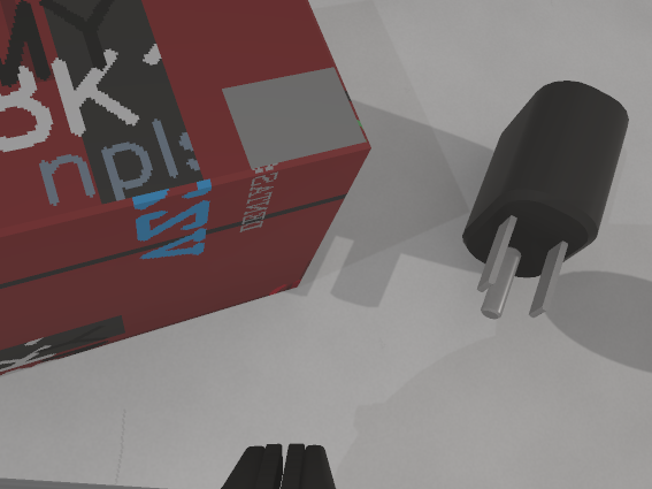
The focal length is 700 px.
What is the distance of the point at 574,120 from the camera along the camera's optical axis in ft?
0.50

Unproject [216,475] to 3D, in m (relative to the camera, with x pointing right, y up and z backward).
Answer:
(-0.023, -0.048, -0.147)

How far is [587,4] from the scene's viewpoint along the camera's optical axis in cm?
22.0

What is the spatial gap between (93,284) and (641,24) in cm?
19.1

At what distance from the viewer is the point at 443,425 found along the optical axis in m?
0.16

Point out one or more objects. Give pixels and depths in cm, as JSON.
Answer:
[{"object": "charger", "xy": [545, 190], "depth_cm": 14.5}, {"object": "box", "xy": [144, 151], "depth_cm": 9.6}]

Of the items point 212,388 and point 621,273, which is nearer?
point 212,388

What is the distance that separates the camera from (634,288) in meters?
0.18

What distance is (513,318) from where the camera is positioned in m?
0.17

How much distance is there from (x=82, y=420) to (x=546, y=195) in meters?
0.11

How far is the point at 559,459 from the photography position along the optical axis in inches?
6.42

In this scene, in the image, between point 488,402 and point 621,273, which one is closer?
point 488,402

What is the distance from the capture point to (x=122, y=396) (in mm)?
149

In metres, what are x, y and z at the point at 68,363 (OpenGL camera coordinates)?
(-0.054, -0.025, -0.149)

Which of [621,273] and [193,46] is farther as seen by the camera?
[621,273]

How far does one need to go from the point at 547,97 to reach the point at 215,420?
0.339 ft

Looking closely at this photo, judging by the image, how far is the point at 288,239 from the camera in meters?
0.13

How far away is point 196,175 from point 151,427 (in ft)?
0.24
